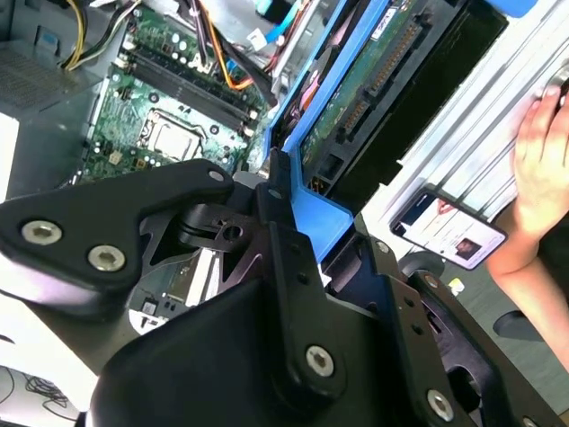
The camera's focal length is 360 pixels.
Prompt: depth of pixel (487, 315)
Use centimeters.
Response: The depth is 178.4 cm.

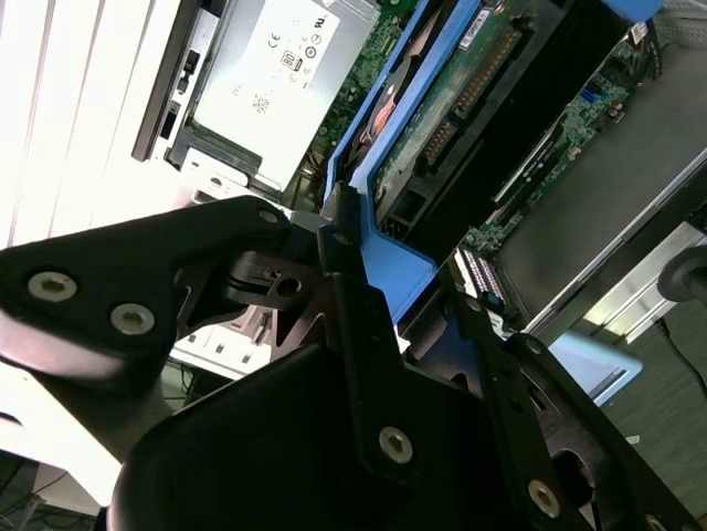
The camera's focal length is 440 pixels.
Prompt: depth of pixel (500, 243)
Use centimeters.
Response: The depth is 50.0 cm.

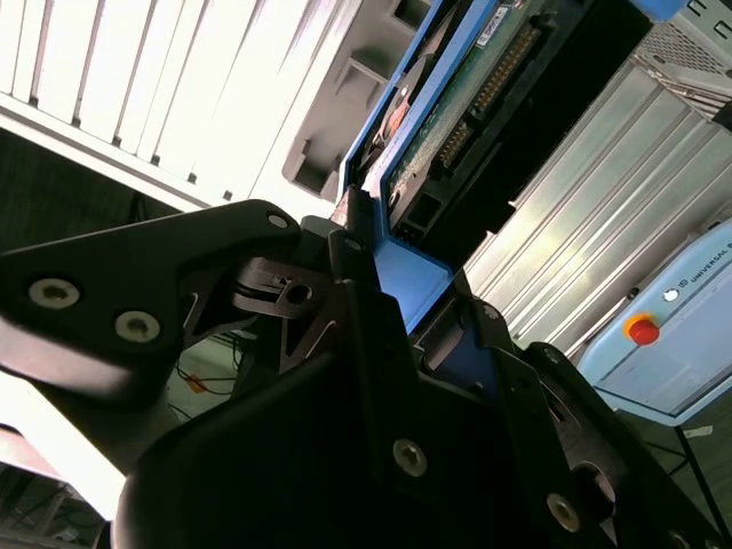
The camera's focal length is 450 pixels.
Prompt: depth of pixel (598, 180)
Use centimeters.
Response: The depth is 47.3 cm.

